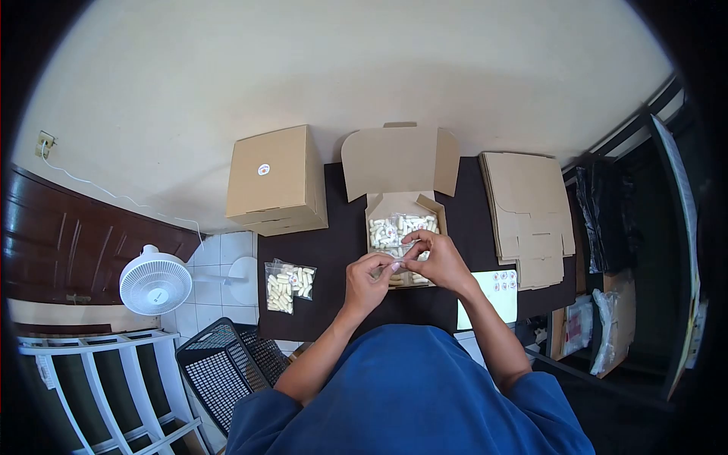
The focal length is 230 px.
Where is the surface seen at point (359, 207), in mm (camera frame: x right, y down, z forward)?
(1, -99, 678)

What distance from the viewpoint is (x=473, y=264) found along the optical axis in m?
0.611

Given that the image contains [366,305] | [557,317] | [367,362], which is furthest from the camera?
[557,317]

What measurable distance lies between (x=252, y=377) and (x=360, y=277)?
0.911 m

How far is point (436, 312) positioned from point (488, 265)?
0.670 feet

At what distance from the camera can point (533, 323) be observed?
40.61 inches

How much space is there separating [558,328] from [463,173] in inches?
35.59

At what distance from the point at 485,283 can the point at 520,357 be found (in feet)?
1.080

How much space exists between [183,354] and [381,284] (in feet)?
2.876

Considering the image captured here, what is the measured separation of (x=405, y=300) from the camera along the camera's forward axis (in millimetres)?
597

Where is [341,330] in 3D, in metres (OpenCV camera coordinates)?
(-0.030, 0.154, 0.383)

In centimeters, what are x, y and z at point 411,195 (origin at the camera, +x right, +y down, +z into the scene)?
(15.3, -13.1, 65.9)

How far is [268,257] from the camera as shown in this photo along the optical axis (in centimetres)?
66.6

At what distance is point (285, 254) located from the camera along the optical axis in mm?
673

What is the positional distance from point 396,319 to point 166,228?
6.695 ft

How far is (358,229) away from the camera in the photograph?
67.2 cm

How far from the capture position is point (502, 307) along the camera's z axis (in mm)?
579

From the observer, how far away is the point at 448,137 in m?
0.524

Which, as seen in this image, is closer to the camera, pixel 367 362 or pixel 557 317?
pixel 367 362

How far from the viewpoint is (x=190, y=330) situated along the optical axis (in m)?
1.318

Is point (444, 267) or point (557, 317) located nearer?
point (444, 267)

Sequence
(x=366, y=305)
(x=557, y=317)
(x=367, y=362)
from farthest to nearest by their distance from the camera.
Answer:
(x=557, y=317) → (x=366, y=305) → (x=367, y=362)
